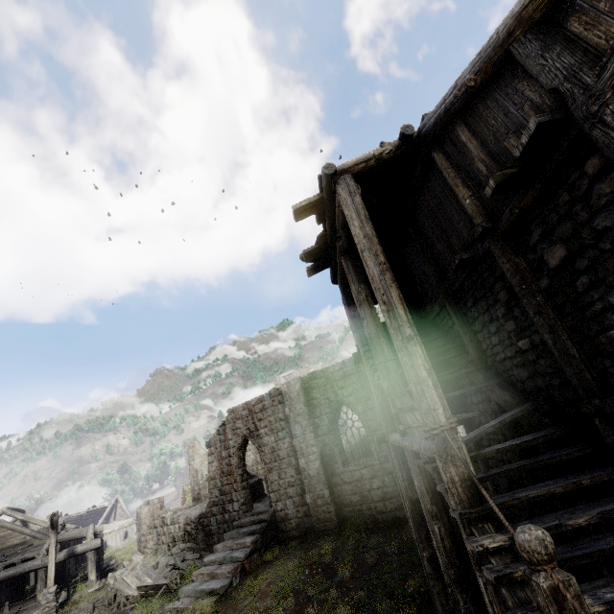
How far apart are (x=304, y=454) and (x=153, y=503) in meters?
13.5

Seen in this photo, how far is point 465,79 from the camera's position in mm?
4742

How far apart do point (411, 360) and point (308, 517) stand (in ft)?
48.2

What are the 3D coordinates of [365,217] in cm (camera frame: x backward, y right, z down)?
(-594, 112, -174)

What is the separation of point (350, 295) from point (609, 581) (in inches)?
313

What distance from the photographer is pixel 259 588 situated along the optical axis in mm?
12094

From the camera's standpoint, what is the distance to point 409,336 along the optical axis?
4.84 meters

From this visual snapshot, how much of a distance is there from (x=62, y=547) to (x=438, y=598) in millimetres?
27378

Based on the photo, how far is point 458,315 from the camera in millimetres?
7281

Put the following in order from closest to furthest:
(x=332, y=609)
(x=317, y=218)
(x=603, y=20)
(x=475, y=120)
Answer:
(x=603, y=20) < (x=475, y=120) < (x=317, y=218) < (x=332, y=609)

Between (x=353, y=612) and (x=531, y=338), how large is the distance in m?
9.08

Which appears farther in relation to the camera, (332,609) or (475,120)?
(332,609)

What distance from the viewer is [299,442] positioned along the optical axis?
53.4ft

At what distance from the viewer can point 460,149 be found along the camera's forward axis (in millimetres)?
5660

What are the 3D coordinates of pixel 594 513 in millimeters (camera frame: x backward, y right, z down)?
(-3426, 3206, 2307)

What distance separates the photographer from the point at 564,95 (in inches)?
131

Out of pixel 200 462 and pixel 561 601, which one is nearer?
pixel 561 601

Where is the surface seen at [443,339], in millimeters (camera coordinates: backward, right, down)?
(-8438, 3757, 883)

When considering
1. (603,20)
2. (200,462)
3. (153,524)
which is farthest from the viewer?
(200,462)

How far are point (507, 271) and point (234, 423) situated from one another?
1803cm

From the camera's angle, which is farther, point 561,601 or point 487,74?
point 487,74

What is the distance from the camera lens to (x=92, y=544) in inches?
772

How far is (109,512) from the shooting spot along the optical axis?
44312 mm
